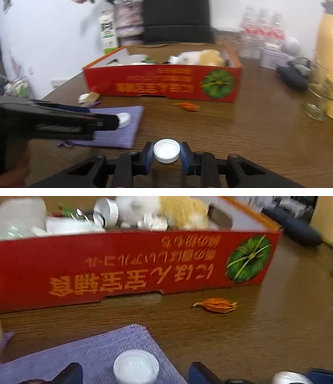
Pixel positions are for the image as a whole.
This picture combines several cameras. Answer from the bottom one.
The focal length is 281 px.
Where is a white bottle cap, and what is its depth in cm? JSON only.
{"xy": [136, 375], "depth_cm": 17.2}
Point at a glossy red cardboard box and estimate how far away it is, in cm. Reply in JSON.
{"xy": [100, 269], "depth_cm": 22.7}
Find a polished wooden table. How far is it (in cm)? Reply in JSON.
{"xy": [270, 341], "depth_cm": 23.1}
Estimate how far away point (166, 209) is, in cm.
37.3
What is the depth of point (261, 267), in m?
0.29
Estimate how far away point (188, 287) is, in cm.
27.2
